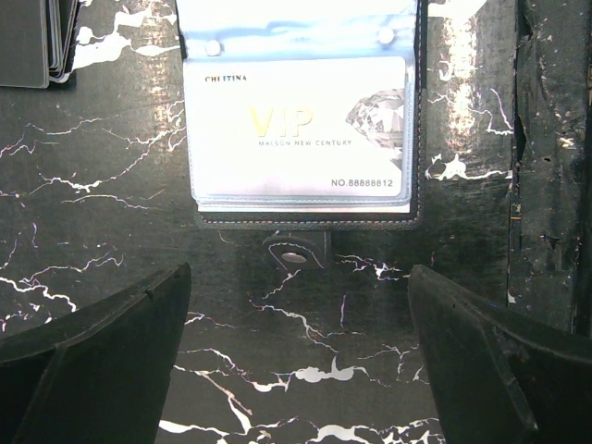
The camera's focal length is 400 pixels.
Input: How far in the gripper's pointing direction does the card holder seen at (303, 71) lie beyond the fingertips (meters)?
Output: ~0.067m
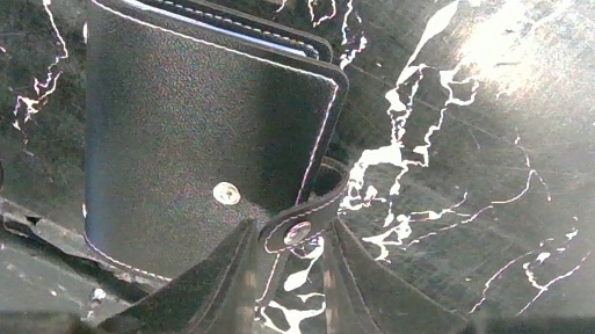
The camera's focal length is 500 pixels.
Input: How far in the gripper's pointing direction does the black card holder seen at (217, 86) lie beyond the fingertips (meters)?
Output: ~0.027m
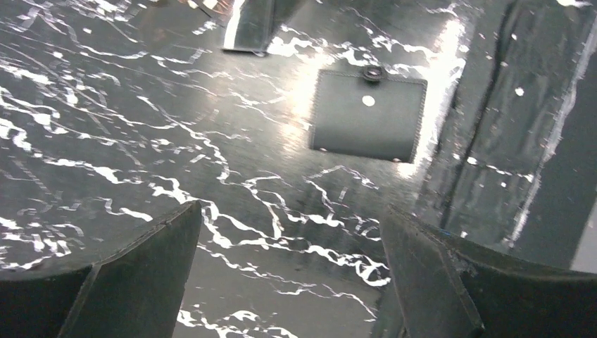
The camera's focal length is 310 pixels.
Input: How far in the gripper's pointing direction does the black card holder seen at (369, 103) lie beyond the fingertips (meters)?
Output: ~0.154m
